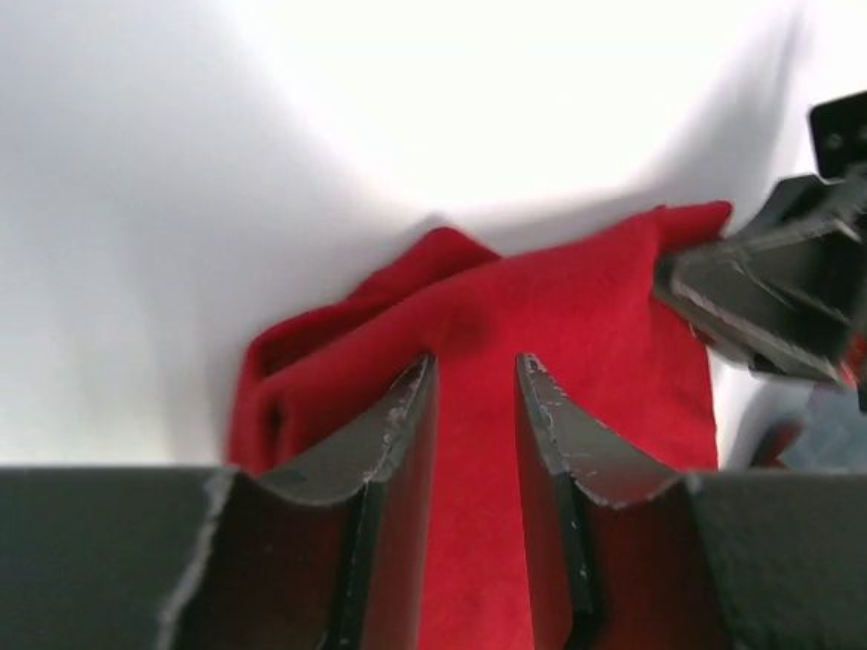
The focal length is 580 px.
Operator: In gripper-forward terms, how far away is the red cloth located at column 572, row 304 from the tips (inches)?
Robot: 1.5 inches
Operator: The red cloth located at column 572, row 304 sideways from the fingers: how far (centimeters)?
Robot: right: 3.4 centimeters
